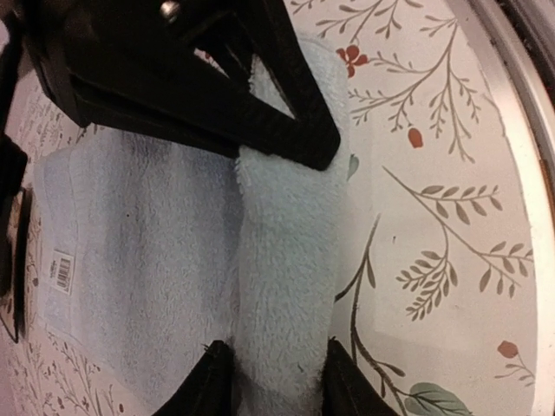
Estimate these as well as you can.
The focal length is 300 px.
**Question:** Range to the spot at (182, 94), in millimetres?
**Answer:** The camera is 62 millimetres from the spot at (182, 94).

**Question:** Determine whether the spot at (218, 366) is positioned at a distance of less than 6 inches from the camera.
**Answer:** Yes

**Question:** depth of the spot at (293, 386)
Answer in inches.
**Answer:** Roughly 3.0 inches.

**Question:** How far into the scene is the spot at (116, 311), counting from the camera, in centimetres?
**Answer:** The camera is 15.4 centimetres from the spot at (116, 311).

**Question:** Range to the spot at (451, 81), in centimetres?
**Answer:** That's 9.9 centimetres.

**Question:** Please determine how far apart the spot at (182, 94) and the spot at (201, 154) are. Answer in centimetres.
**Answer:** Approximately 7.4 centimetres.

